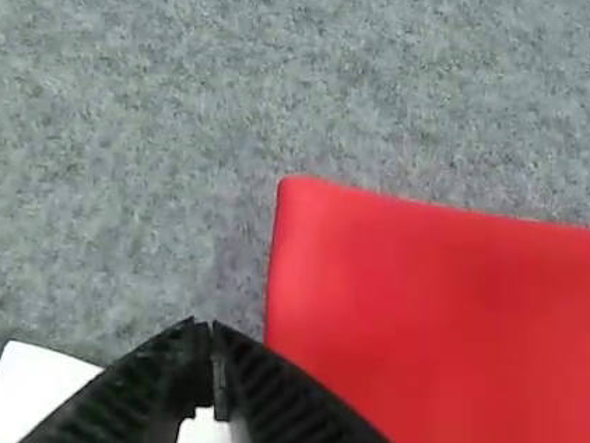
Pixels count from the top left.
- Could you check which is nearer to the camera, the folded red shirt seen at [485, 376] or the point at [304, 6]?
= folded red shirt seen at [485, 376]
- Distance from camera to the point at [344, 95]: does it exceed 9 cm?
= Yes
